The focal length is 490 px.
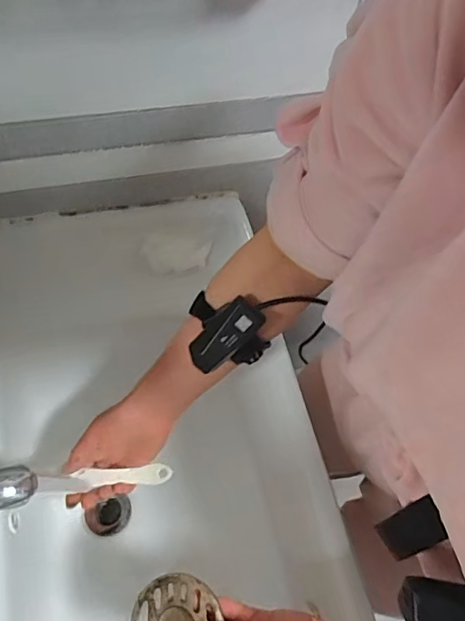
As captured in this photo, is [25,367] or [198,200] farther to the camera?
[198,200]

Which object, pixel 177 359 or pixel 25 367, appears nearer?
pixel 177 359

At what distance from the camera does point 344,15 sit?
1.643 ft

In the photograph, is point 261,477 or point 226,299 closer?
point 226,299

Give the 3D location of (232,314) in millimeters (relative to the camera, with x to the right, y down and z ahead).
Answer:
(-2, 2, 418)

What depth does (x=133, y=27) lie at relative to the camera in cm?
44.6

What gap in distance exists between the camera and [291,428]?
659mm

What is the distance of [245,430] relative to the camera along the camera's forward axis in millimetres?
670

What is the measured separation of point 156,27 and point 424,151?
1.071 feet

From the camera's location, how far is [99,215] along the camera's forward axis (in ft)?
2.133

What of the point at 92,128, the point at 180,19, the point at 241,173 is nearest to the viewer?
the point at 180,19

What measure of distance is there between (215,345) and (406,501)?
0.661 ft

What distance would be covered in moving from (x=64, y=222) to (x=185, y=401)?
0.976ft

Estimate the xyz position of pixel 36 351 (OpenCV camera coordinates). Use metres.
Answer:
(-0.248, 0.050, 0.610)

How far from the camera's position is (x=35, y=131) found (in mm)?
524

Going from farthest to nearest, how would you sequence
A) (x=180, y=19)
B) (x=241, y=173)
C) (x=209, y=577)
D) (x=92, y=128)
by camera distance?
1. (x=241, y=173)
2. (x=209, y=577)
3. (x=92, y=128)
4. (x=180, y=19)

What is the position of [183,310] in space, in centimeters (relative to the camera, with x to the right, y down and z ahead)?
(-6.9, -0.1, 65.6)

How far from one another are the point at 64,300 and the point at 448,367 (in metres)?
0.472

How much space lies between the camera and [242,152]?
629 mm

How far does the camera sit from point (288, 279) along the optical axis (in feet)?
1.430

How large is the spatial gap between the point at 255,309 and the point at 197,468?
324 mm

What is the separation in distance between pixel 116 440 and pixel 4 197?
0.329 metres

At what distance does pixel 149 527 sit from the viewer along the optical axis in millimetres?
631
